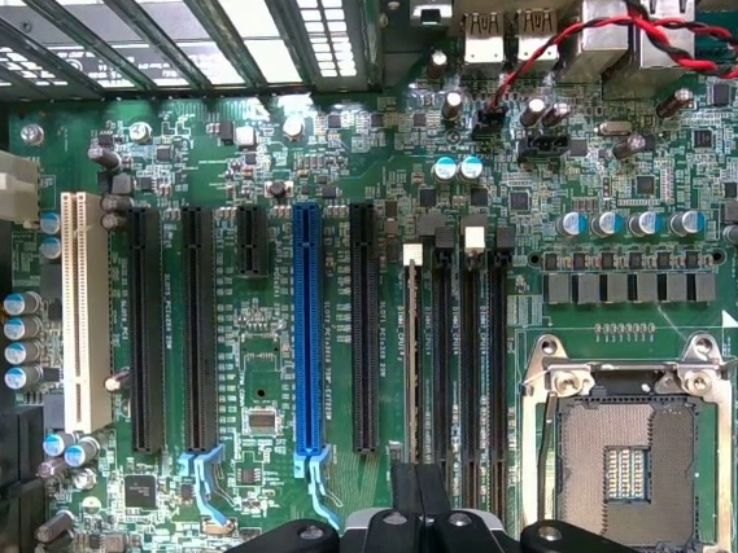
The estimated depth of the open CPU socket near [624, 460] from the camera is 18.3 cm.
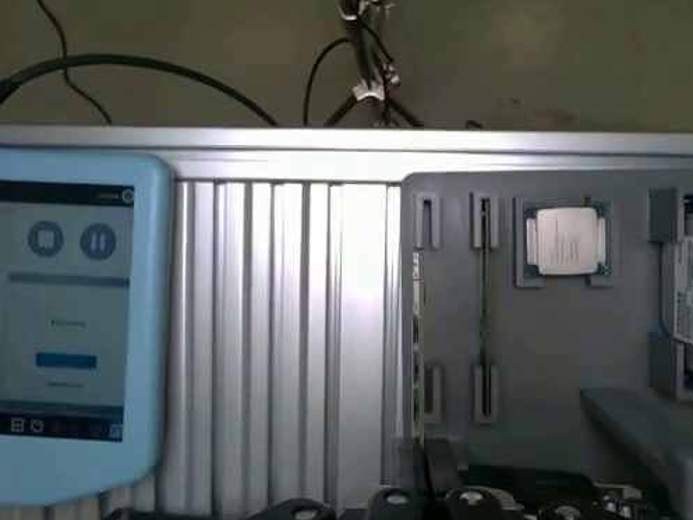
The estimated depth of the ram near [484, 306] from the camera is 35.5 cm.
